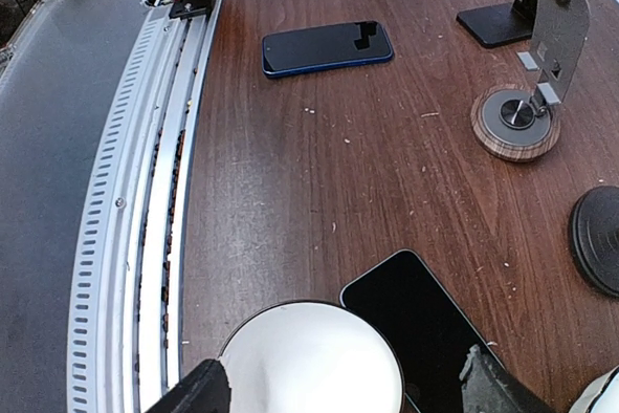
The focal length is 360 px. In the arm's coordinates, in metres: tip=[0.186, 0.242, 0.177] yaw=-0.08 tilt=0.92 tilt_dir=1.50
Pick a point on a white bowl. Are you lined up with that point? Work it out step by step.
White bowl: pixel (315, 375)
Where the gripper would land if lowered vertically: (348, 374)
Error right in the image ≈ -0.019 m
Error up in the image ≈ -0.001 m
Image right, in the arm's axes = (cos(yaw), sin(yaw)) = (cos(-0.08), sin(-0.08)) = (0.997, -0.080)
Image up, in the arm's axes = (-sin(yaw), cos(yaw)) = (0.080, 0.997)
Move = error right · image right + error up · image up = -0.019 · (0.997, -0.080) + (-0.001) · (0.080, 0.997) = (-0.019, 0.001) m
Goal = tip + move = (0.186, 0.242) + (-0.019, 0.001) = (0.167, 0.243) m
Distance to move = √((-0.019)² + 0.001²) = 0.019 m
Lined up (within 0.02 m)? 0.019 < 0.02, so yes
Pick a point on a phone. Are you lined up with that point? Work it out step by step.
Phone: pixel (352, 44)
Where the gripper would land if lowered vertically: (348, 374)
Error right in the image ≈ 0.012 m
Error up in the image ≈ 0.335 m
Image right, in the arm's axes = (cos(yaw), sin(yaw)) = (cos(-0.08), sin(-0.08)) = (0.997, -0.080)
Image up, in the arm's axes = (-sin(yaw), cos(yaw)) = (0.080, 0.997)
Move = error right · image right + error up · image up = 0.012 · (0.997, -0.080) + 0.335 · (0.080, 0.997) = (0.039, 0.333) m
Goal = tip + move = (0.186, 0.242) + (0.039, 0.333) = (0.225, 0.575) m
Distance to move = √(0.039² + 0.333²) = 0.335 m
Lined up (within 0.02 m)? 0.335 ≥ 0.02, so no
